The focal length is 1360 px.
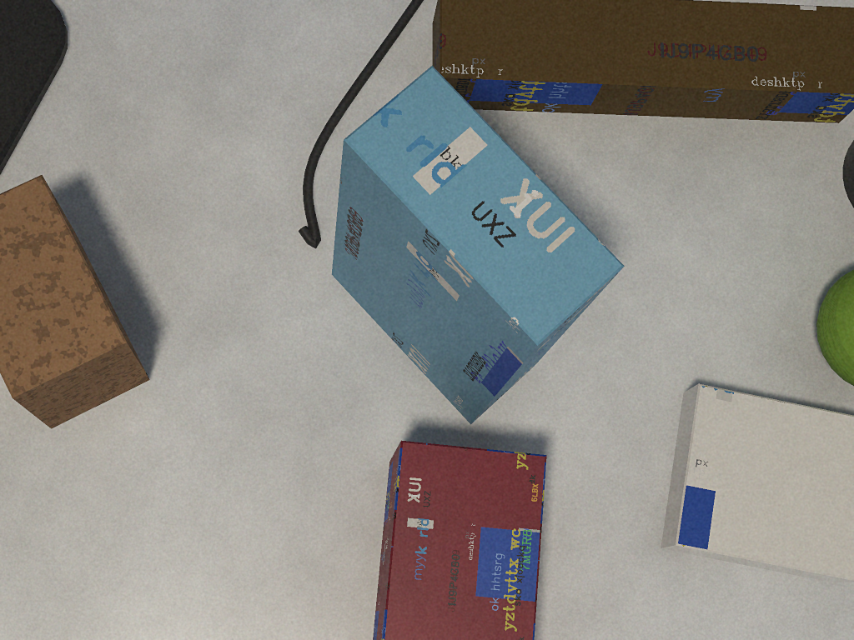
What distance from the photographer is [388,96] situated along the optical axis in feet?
2.11

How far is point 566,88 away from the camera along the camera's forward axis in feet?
2.03

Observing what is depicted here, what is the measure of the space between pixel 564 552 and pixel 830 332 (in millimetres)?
153

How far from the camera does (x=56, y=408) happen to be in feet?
1.85

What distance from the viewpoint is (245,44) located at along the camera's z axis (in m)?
0.64

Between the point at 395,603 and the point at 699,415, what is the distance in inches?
6.53

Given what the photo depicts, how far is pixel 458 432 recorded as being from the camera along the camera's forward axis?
61.2 centimetres

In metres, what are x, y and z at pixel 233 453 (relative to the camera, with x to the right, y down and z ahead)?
(-0.086, 0.059, 0.600)

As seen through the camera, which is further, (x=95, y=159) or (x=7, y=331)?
(x=95, y=159)

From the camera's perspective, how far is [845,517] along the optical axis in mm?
592

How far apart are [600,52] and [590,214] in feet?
0.25

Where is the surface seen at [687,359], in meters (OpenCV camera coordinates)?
(0.121, 0.018, 0.629)

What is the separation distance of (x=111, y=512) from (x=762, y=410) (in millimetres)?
289

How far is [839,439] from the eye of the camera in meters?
0.60

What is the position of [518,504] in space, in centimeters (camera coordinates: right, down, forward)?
(3.6, 7.3, 53.3)

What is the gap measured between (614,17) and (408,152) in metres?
0.21

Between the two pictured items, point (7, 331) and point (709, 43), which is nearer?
point (7, 331)

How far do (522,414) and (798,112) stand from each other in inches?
7.77

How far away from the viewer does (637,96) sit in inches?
24.74

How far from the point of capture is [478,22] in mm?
615
